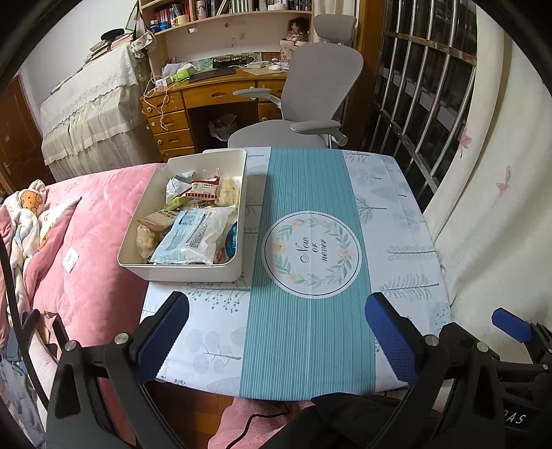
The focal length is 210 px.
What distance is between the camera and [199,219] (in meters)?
0.387

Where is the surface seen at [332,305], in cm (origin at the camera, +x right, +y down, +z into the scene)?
(10.3, 12.8, 35.8)

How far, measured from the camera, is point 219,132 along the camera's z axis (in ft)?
5.064

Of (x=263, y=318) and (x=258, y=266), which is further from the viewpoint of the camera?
(x=258, y=266)

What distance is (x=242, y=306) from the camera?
36.1cm

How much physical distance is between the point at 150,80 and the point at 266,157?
1330 millimetres

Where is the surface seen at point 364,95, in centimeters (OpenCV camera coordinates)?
(42.8, -66.3, 79.7)

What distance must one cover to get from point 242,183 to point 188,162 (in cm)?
20.3

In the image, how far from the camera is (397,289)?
36.6 cm

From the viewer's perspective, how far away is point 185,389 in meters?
0.760

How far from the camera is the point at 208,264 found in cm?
31.5

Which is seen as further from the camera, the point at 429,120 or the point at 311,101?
the point at 311,101

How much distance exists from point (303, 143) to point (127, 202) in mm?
843

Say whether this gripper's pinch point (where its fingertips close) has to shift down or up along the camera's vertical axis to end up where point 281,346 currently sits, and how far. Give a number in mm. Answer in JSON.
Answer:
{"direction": "down", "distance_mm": 152}

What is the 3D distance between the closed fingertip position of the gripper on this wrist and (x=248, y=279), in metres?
0.270

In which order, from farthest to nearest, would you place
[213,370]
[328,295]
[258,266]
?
[258,266] > [328,295] > [213,370]

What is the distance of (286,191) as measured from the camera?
522mm

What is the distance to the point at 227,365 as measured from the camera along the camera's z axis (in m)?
0.300

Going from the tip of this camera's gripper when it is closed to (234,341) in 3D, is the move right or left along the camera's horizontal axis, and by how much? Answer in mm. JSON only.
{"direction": "left", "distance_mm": 68}

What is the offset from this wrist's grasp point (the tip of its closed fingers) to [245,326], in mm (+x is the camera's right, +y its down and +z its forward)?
(-50, 123, 210)

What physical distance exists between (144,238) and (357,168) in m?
0.583

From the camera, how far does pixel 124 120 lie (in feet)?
3.474

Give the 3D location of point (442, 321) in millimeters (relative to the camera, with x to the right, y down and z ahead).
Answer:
(354, 183, 315)

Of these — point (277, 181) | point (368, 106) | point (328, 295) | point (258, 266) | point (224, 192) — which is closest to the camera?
point (328, 295)

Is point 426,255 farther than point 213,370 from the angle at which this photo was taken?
Yes

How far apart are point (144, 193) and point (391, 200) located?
2.038ft

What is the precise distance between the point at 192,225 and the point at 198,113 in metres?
1.393
